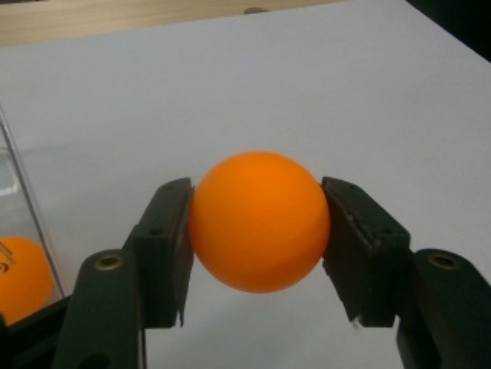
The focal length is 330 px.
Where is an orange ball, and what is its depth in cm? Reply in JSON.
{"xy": [258, 222], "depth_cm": 7.0}
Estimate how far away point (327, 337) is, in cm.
19.7
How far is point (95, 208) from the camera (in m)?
0.212
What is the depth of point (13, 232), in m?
0.193
